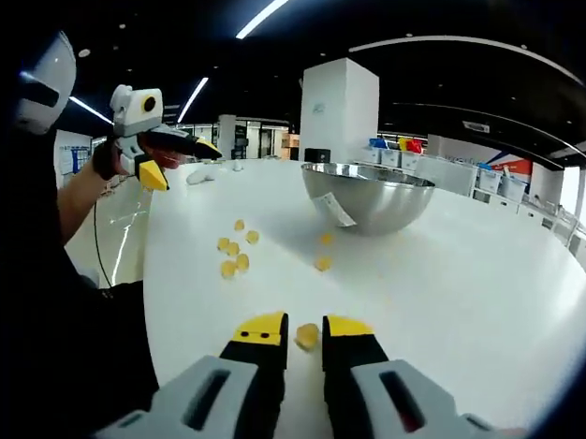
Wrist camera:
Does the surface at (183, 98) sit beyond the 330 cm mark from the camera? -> yep
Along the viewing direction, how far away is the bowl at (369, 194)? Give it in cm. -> 19.0 cm
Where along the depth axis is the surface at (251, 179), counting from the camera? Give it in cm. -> 70.5 cm
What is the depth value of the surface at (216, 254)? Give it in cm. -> 21.3 cm
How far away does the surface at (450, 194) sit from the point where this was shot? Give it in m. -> 0.715 m
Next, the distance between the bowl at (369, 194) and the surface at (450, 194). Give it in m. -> 0.858 m
